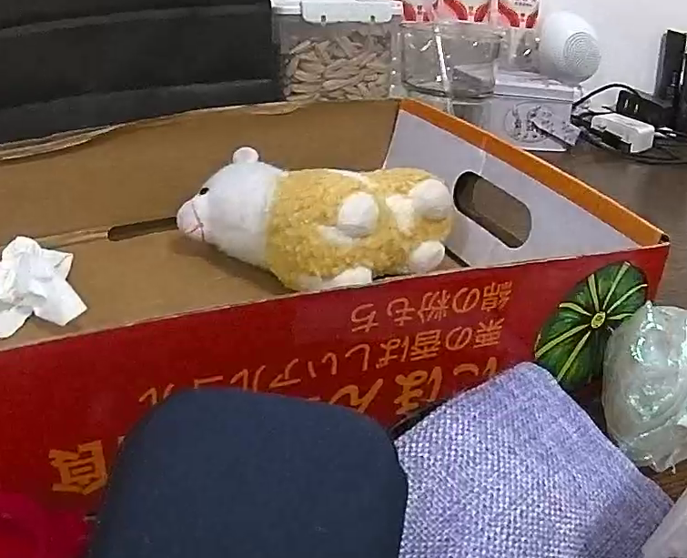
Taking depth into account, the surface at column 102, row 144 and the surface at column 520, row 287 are 9.9 inches apart.
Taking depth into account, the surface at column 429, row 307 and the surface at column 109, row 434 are 4.1 inches apart.
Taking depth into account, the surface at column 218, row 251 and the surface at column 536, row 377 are 8.0 inches apart.
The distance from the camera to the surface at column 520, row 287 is 8.8 inches.
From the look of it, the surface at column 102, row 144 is 14.4 inches from the camera.
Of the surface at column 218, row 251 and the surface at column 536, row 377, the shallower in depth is the surface at column 536, row 377.
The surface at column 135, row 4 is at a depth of 18.3 inches.
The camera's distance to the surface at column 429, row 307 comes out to 8.2 inches.
